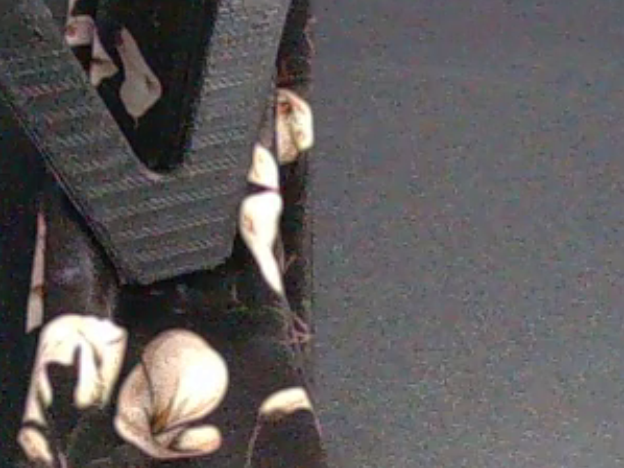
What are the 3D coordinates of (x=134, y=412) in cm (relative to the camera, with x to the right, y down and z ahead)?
(-2.0, 2.0, 9.0)

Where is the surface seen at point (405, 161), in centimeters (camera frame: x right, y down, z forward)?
(1.6, -1.2, 14.8)

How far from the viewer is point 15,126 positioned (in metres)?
0.137

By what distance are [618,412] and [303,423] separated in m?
0.058

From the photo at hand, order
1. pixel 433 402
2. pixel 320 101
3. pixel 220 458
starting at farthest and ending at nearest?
pixel 320 101, pixel 433 402, pixel 220 458

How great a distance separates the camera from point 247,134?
0.101 meters

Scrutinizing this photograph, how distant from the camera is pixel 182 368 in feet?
0.310

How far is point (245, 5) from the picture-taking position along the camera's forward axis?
0.097m

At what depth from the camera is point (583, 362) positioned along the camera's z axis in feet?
0.431

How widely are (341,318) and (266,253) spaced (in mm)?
25

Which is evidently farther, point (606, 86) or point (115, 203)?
point (606, 86)

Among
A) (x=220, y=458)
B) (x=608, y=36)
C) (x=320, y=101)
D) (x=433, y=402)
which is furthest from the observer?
(x=608, y=36)

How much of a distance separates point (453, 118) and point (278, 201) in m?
0.054

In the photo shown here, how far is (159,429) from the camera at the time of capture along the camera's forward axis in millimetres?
89

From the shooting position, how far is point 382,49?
163mm

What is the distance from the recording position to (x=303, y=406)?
9.5 cm

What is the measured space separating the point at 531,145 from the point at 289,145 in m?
0.053

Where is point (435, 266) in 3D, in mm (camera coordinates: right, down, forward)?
(19, 5, 136)

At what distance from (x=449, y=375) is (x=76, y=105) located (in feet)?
0.222

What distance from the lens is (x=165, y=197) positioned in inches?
3.87

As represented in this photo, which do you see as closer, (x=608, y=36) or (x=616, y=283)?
(x=616, y=283)

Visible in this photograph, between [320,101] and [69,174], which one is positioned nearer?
[69,174]
